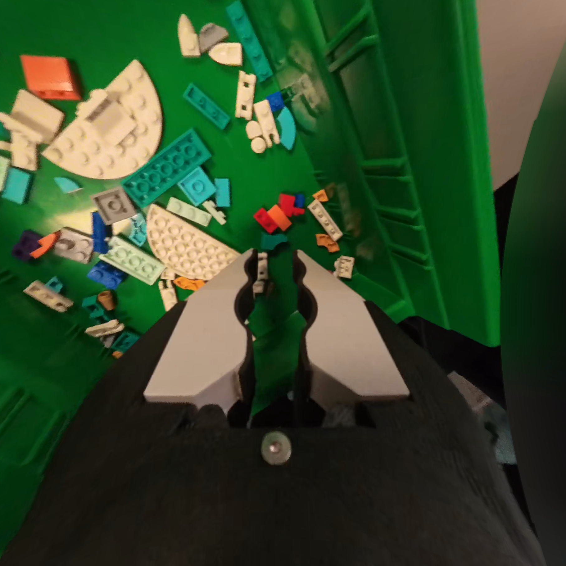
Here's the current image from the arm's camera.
Looking through the camera, point [340, 200] is about 0.15 m away.
The camera's distance to point [151, 214] comes out to 0.14 m.
The straight-line distance between point [396, 21] and point [304, 142] is 0.08 m.
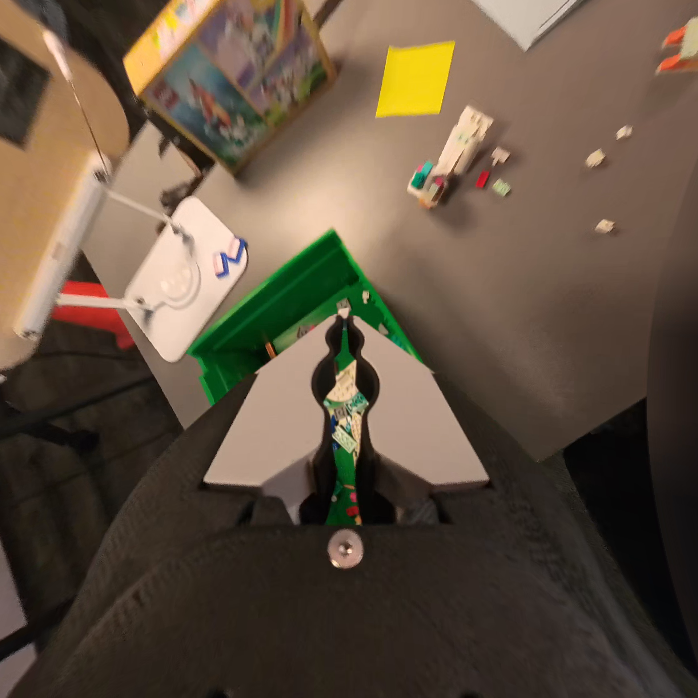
Looking through the camera, point [492, 585] is about 0.05 m away.
The camera's distance to point [125, 311] comes out to 0.51 m.
The straight-line distance between point [445, 134] and point [383, 10] is 0.19 m.
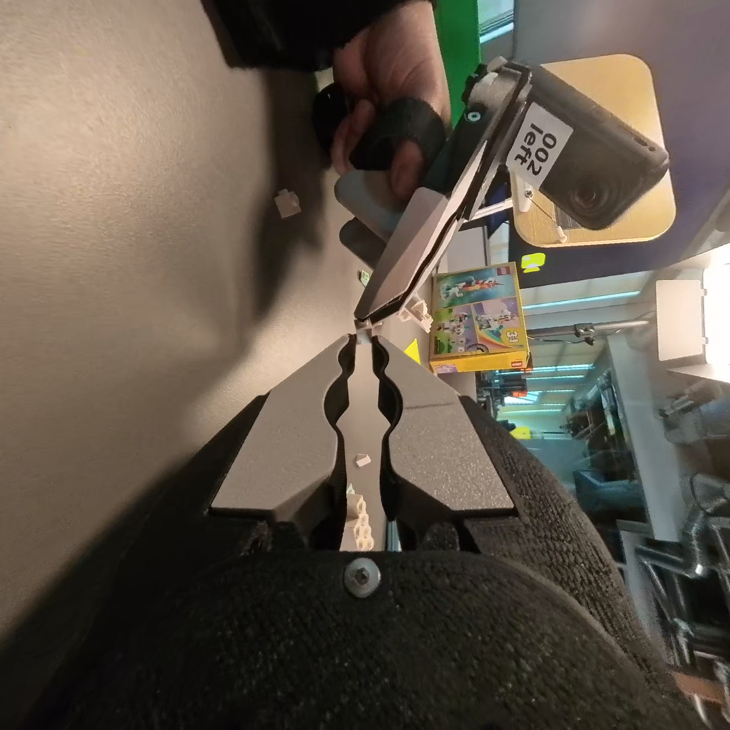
Looking through the camera, point [146, 242] is about 0.09 m away.
The camera's distance to point [439, 460] comes out to 0.07 m.
The straight-line distance between point [183, 155] and point [146, 242] is 0.04 m.
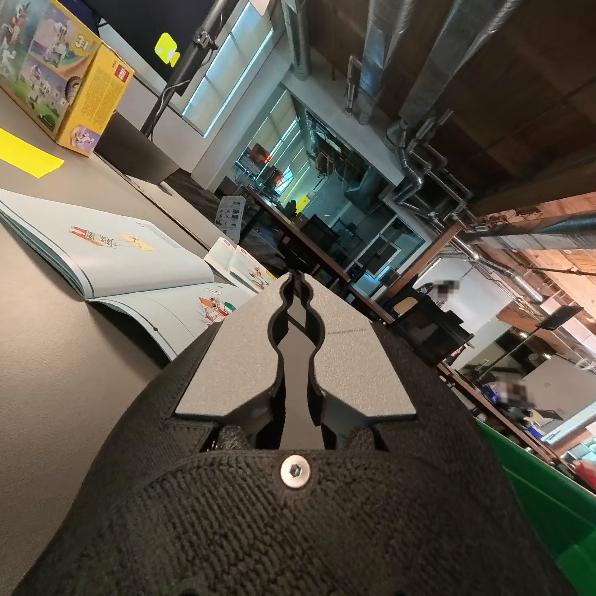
Looking through the camera, point [432, 65] is about 2.57 m away.
The camera's distance to point [568, 179] comes out to 2.63 m.
The straight-line distance between point [545, 219] and point [368, 80] is 2.93 m.
